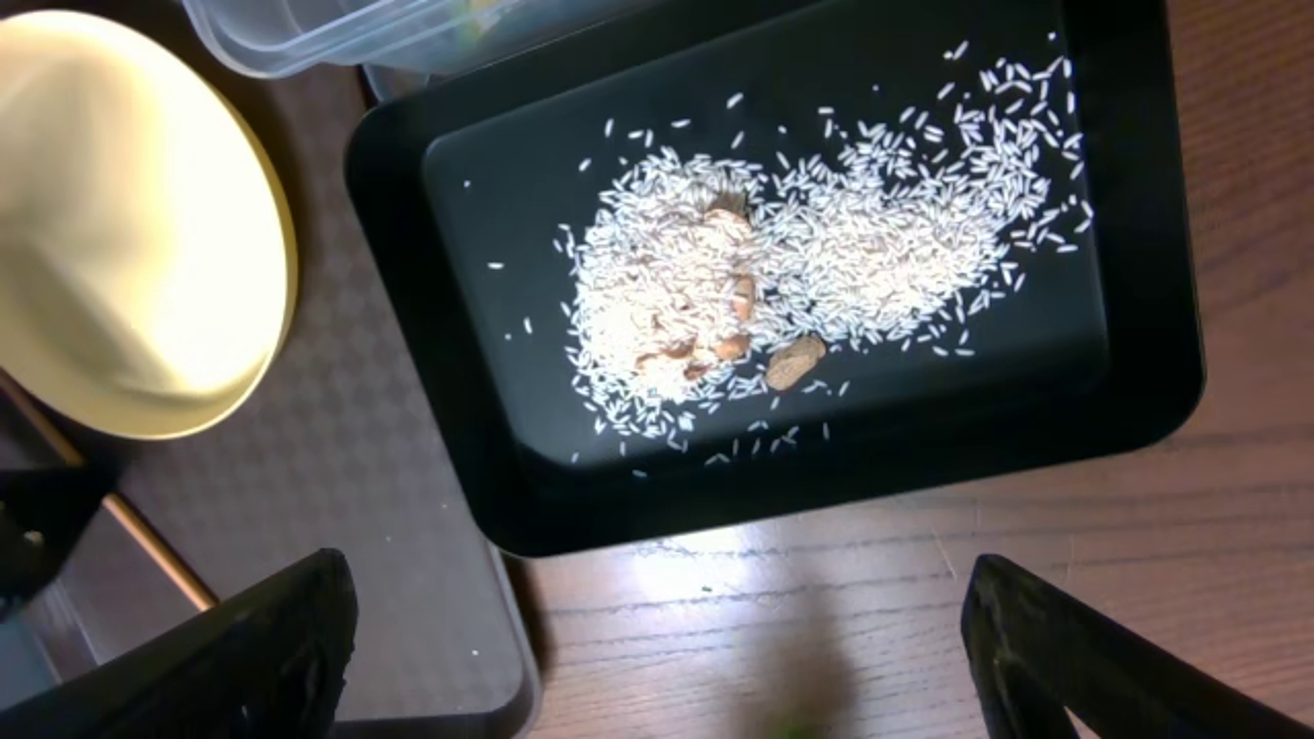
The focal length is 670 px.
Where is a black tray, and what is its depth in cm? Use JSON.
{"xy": [1078, 386], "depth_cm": 26.0}
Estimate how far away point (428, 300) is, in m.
0.276
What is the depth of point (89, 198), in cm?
30.6
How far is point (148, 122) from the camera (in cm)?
28.9
